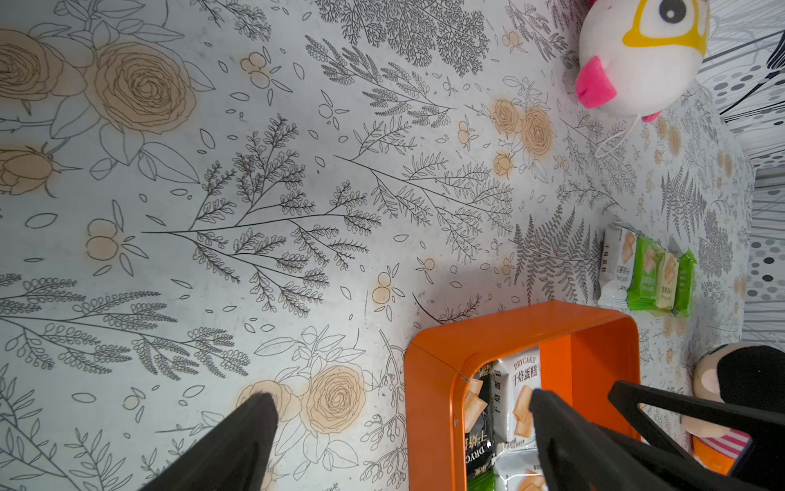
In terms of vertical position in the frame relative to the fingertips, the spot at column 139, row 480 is further down.
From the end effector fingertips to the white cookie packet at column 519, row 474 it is 6.4 inches.
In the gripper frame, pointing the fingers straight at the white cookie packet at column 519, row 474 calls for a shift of 3.4 inches to the right and 5.2 inches down.
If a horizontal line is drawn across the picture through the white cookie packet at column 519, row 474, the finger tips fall above it.
